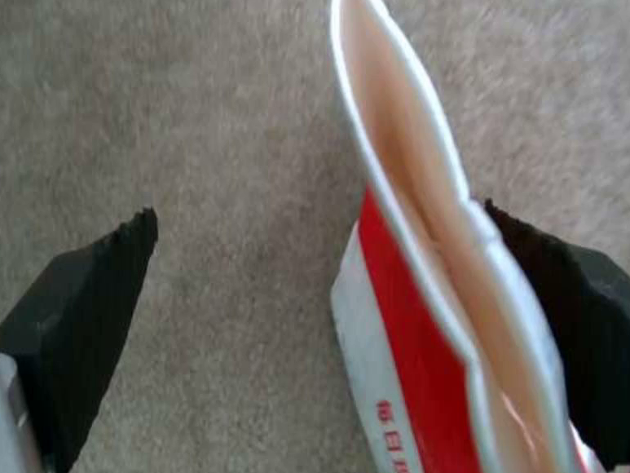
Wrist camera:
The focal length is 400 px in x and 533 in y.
Question: Depth to pixel 193,408, please. Use inches.
Answer: 6.2

Question: Can you tell me whether pixel 517,64 or pixel 332,422 is closer to the camera?
Answer: pixel 332,422

Question: Guess how far pixel 58,289 is from the lens. Use inches.
Answer: 3.2

Question: Measure the straight-line distance from pixel 227,364 to pixel 58,289. Use inches.
Answer: 3.4

